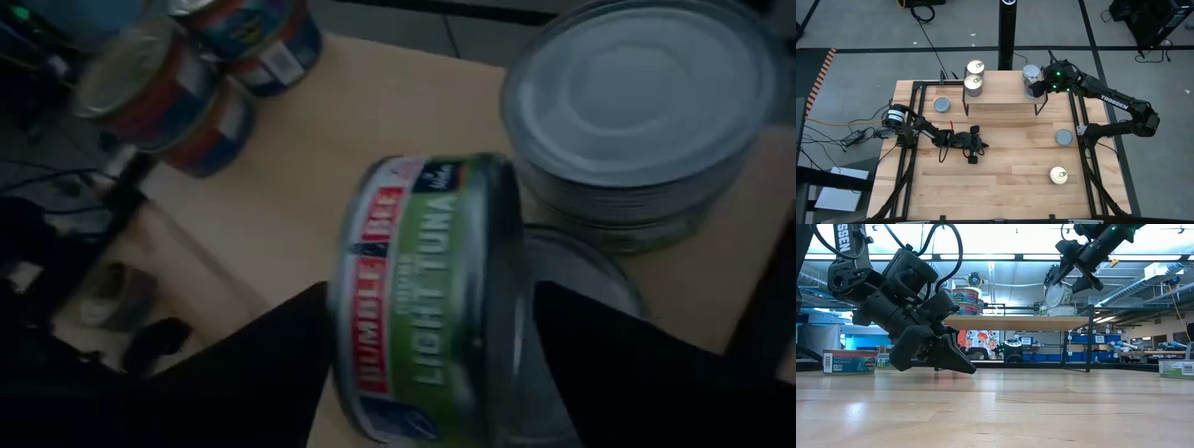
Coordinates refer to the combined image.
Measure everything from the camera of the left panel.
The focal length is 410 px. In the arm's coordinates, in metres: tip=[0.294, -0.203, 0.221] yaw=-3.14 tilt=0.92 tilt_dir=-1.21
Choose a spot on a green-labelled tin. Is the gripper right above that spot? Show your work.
Green-labelled tin: pixel (423, 299)
Where the gripper would land: (439, 294)
Gap right in the image: about 0.004 m
Gap up in the image: about -0.009 m
Image right, in the arm's axes = (cos(yaw), sin(yaw)) = (cos(-3.14), sin(-3.14)) = (-1.000, -0.002)
Image up, in the arm's axes = (-sin(yaw), cos(yaw)) = (0.002, -1.000)
Move = gap right * image right + gap up * image up = 0.004 * (-1.000, -0.002) + (-0.009) * (0.002, -1.000) = (-0.004, 0.009) m
Target = tip + move = (0.294, -0.203) + (-0.004, 0.009) = (0.290, -0.194) m
Length of the move = sqrt((-0.004)^2 + 0.009^2) = 0.010 m
Lined up (within 0.02 m)? 0.010 < 0.02, so yes
